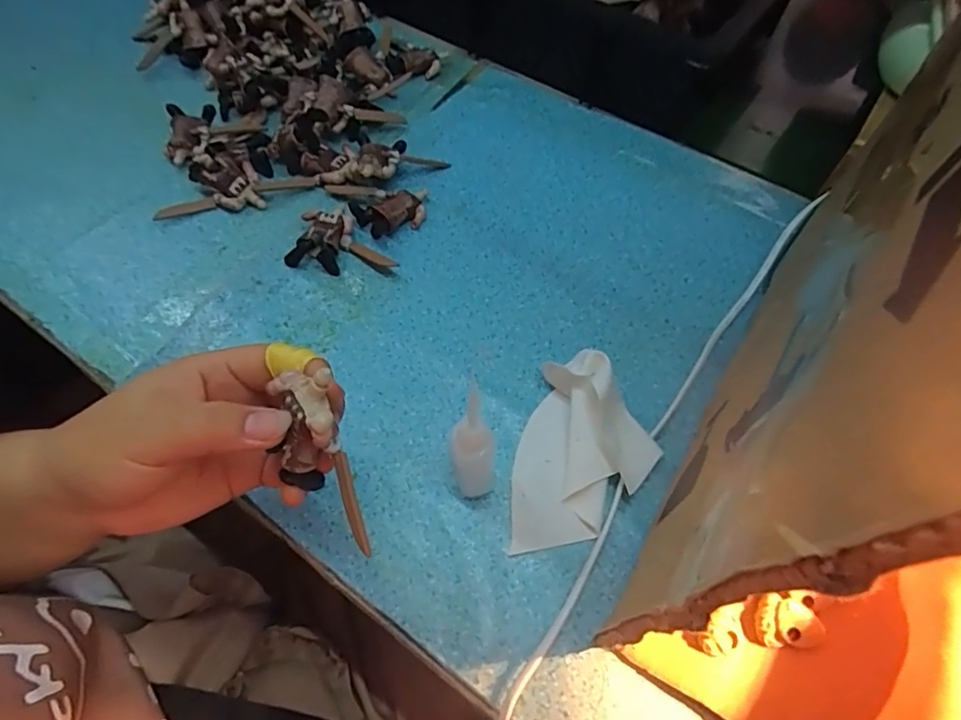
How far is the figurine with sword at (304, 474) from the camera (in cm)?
23.3
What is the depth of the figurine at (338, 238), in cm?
40.5
